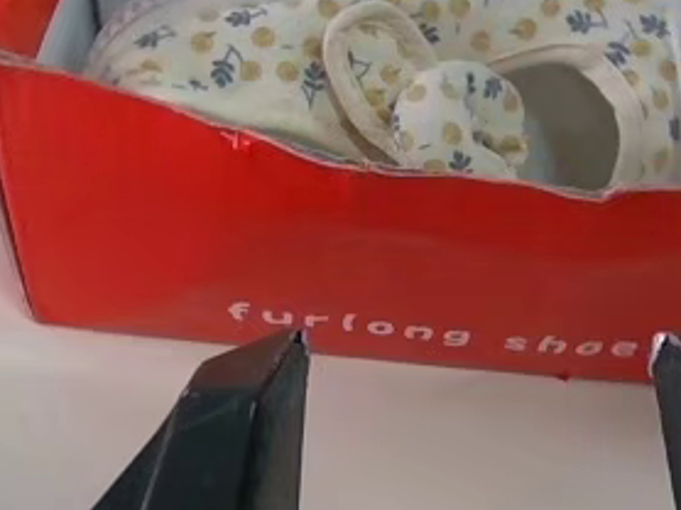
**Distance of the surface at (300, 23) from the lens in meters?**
0.220 meters.

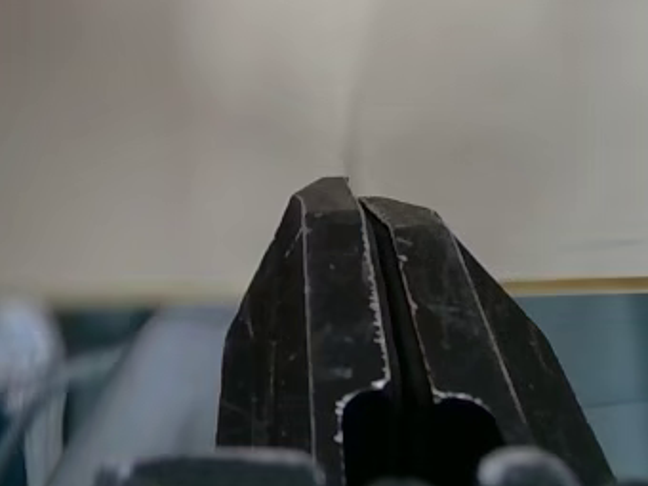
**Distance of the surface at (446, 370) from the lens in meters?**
0.065 meters.

